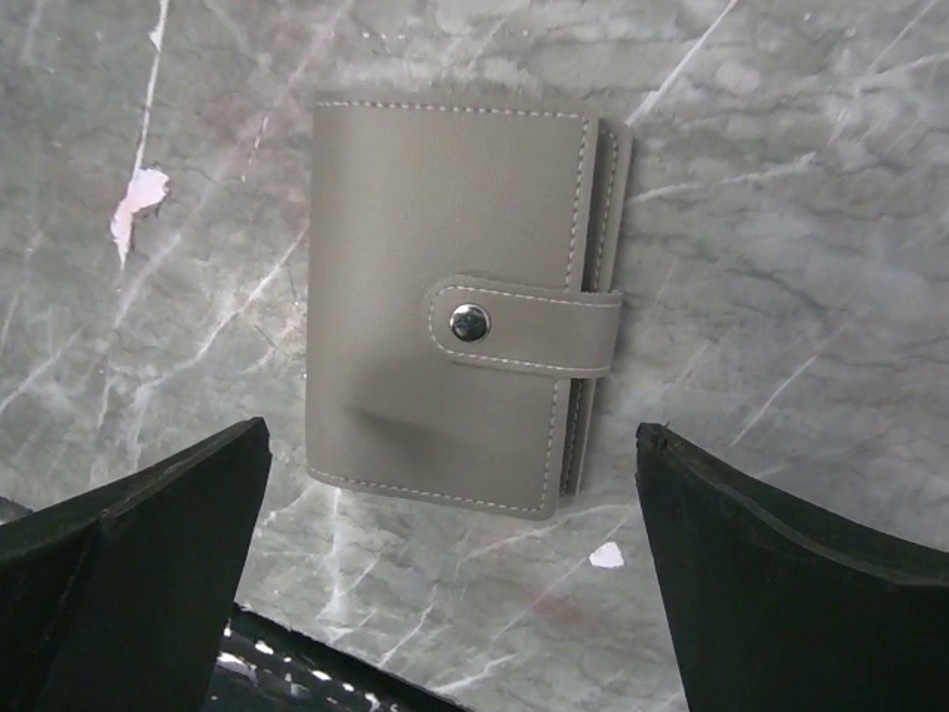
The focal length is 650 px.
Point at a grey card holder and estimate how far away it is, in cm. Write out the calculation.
Position in the image: (470, 189)
Edge pixels: (449, 504), (474, 100)
Size in the image = sqrt((474 - 449)^2 + (504 - 100)^2) = 405 px
True size ≈ 10.3 cm
Distance = focal length * true size / size in the image = 650 * 10.3 / 405 = 16.5 cm
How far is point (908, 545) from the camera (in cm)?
7.8
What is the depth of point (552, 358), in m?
0.16
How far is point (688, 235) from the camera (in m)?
0.17
